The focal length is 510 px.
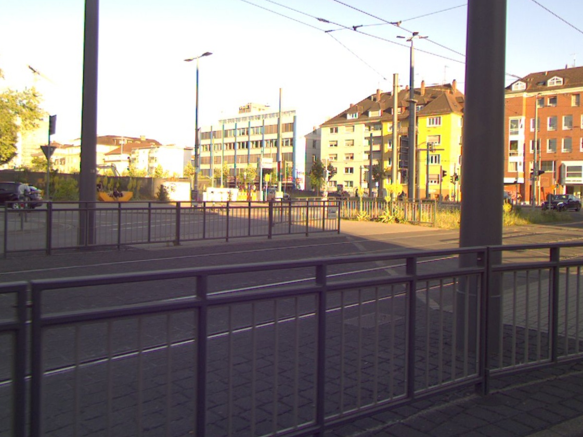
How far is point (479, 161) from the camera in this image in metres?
4.44

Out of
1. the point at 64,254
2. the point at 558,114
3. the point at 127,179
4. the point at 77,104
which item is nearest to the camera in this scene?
the point at 64,254

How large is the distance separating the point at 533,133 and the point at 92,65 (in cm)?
8389

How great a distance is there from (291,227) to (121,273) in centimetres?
872

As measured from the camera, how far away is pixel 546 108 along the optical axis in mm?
81106

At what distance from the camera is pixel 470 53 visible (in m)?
4.40

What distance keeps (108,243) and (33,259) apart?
7.16 feet

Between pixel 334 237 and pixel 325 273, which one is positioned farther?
pixel 334 237

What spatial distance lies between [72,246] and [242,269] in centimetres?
395

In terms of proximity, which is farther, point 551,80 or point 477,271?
point 551,80

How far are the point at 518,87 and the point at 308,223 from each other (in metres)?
76.4

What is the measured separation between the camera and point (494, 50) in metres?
4.38

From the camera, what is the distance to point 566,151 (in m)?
79.6

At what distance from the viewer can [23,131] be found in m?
53.9

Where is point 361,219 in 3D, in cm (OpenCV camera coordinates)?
(261, 0, 1993)

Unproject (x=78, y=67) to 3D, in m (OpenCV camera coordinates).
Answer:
(-4.23, -2.87, 9.68)

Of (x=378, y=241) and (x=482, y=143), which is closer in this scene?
(x=482, y=143)

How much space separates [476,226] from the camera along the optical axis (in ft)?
14.6

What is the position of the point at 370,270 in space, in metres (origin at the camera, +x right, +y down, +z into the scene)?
(1.24, 0.80, 8.42)

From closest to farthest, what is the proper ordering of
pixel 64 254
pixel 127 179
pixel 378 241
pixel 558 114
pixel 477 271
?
pixel 477 271 < pixel 64 254 < pixel 378 241 < pixel 127 179 < pixel 558 114

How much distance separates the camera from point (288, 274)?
784 centimetres

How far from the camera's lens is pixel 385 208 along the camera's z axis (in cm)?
2074

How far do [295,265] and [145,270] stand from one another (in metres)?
2.42
